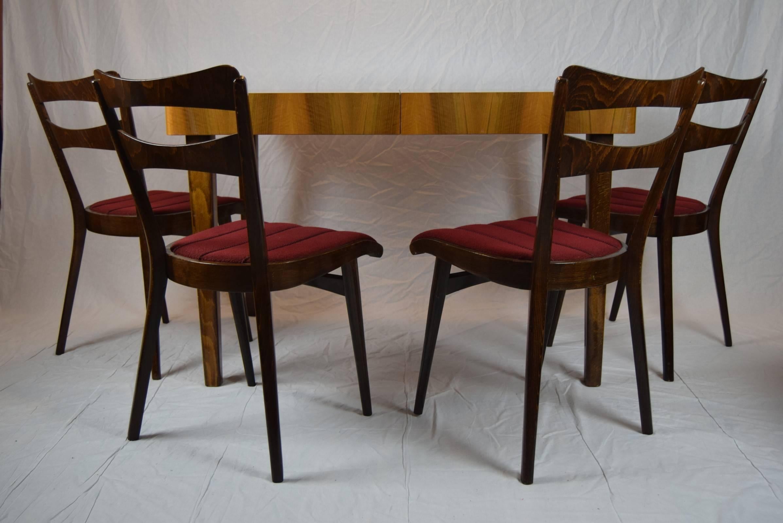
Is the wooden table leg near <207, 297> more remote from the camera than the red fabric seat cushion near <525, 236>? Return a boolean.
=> True
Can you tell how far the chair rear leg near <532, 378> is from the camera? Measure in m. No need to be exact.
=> 1.7 meters.
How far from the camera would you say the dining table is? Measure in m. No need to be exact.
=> 2.0 meters.
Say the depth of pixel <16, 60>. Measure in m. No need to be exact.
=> 2.9 meters.
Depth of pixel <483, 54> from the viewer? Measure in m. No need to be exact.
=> 2.9 meters.
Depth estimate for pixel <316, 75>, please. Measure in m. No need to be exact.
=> 2.9 meters.
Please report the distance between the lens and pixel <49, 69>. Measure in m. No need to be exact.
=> 2.9 meters.
